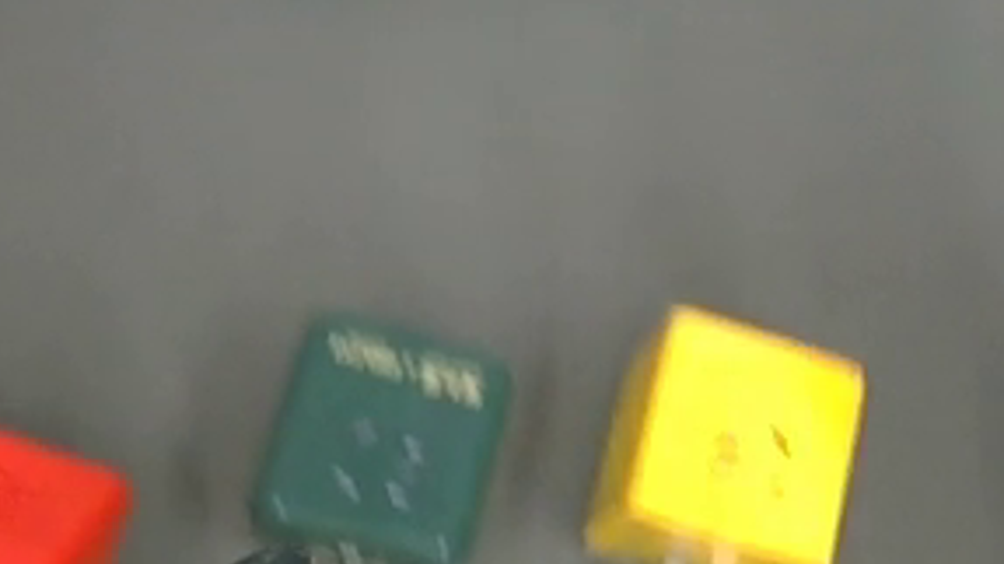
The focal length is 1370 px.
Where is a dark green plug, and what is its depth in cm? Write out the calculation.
Position in the image: (390, 418)
Opposite edges: (276, 417), (488, 480)
Apparent span = sqrt((488 - 276)^2 + (480 - 417)^2) = 221 px
Physical span ≈ 5.5 cm
Depth = focal length * physical span / apparent span = 1370 * 5.5 / 221 = 34.1 cm
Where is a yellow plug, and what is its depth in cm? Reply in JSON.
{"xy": [732, 439], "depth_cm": 37.1}
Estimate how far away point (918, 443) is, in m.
0.45
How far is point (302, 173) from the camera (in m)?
0.42
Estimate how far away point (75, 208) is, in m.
0.40
